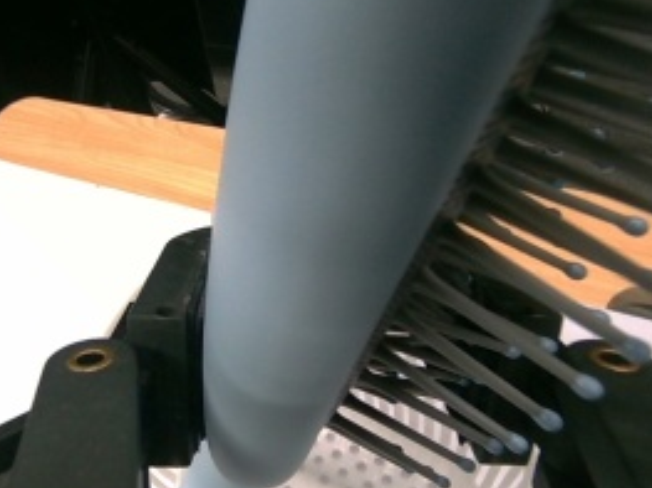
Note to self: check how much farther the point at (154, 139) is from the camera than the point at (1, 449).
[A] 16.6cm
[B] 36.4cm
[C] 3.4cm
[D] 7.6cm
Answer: B
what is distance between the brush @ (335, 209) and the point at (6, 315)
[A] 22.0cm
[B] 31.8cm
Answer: B
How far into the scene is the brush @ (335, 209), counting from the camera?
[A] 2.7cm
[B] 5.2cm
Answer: B
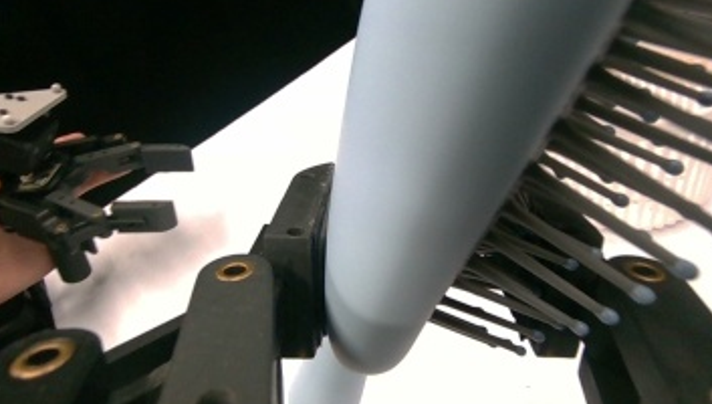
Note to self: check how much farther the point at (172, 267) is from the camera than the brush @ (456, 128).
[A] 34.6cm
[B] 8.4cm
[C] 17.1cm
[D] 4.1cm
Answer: A
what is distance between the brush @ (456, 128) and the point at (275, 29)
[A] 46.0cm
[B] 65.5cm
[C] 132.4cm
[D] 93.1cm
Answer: C
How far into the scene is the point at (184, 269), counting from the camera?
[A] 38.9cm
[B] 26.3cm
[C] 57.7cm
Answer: A
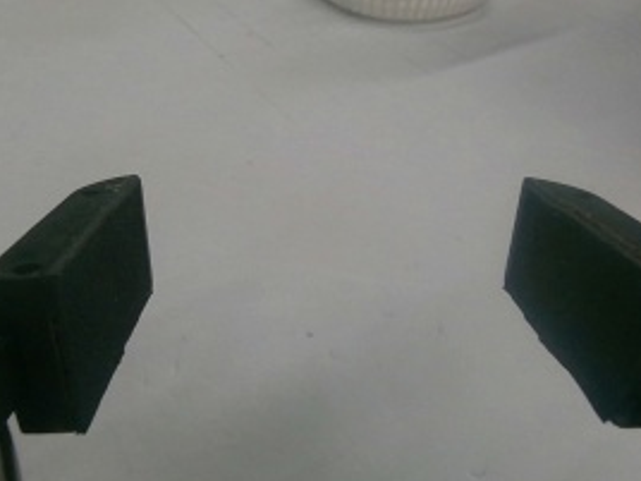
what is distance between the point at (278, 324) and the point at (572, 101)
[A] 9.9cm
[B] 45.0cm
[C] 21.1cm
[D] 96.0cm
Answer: C
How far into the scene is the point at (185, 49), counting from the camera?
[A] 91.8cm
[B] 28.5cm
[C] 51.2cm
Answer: B
